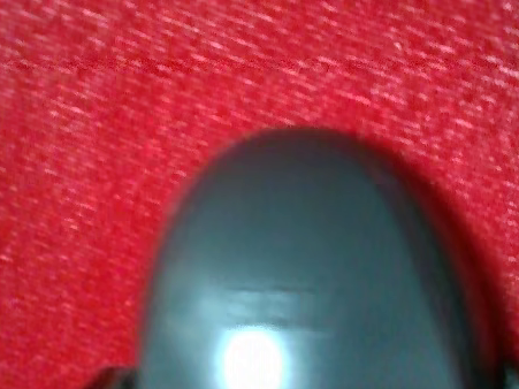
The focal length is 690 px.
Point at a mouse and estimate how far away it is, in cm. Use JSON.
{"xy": [308, 378], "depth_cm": 9.6}
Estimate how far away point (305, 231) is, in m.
0.099
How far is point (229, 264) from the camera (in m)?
0.101
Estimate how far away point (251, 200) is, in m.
0.102
